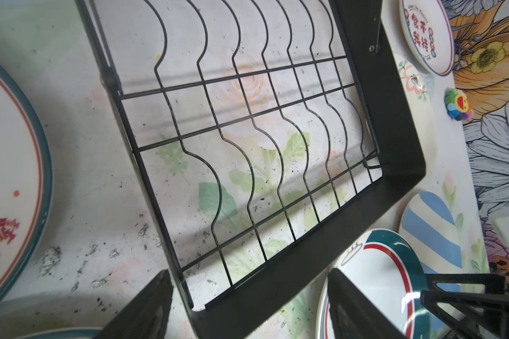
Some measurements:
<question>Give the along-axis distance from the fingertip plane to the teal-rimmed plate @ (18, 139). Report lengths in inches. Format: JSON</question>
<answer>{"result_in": 2.2}</answer>
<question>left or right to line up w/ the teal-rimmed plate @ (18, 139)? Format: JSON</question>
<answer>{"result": "left"}</answer>
